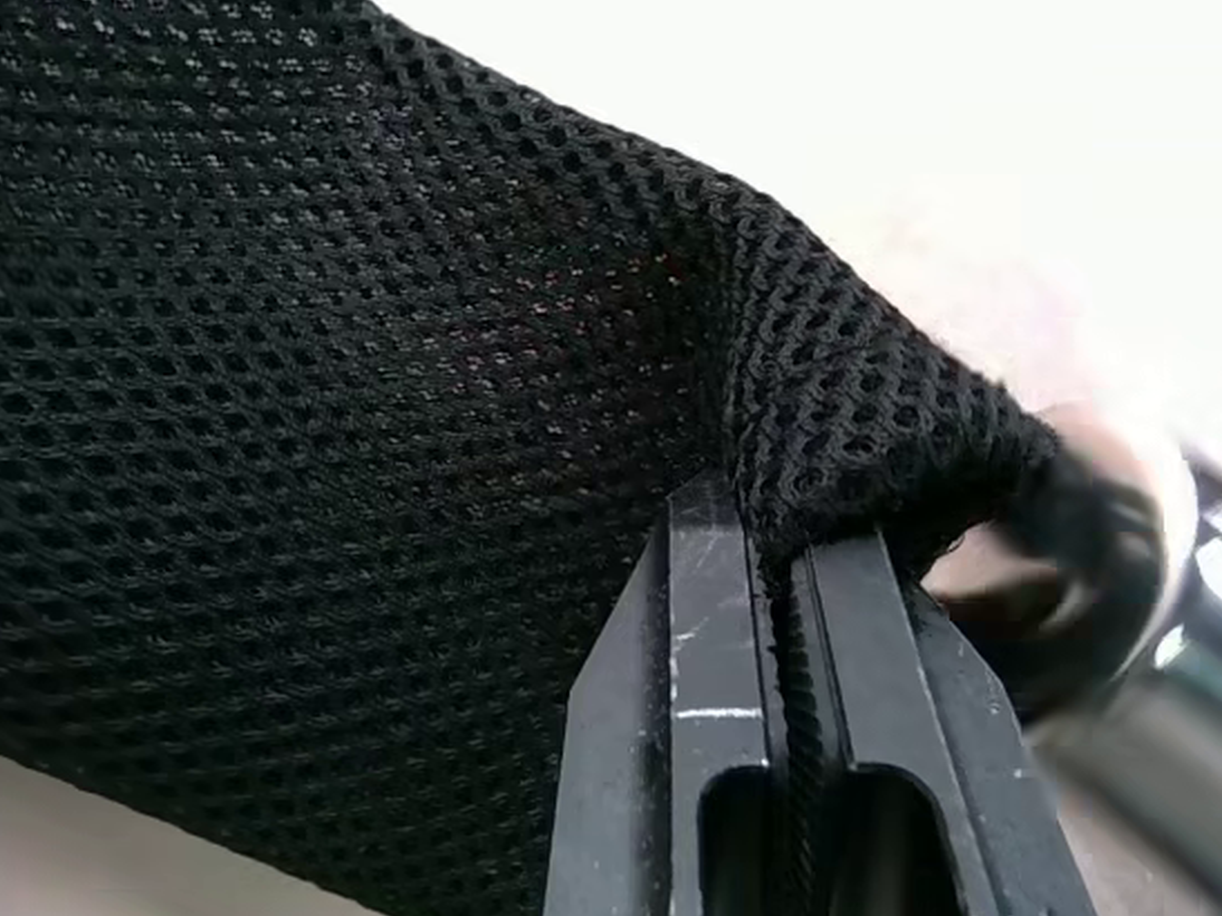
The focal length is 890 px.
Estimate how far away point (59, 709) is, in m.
0.079
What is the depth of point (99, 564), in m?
0.081
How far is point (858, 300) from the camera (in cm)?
8.1
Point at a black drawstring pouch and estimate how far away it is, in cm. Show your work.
Pixel: (349, 450)
Endpoints: (157, 816), (540, 96)
Size in pixels = sqrt((540 - 157)^2 + (816 - 96)^2) = 816 px
Real size ≈ 8.5 cm
Distance = focal length * real size / size in pixels = 890 * 8.5 / 816 = 9.3 cm
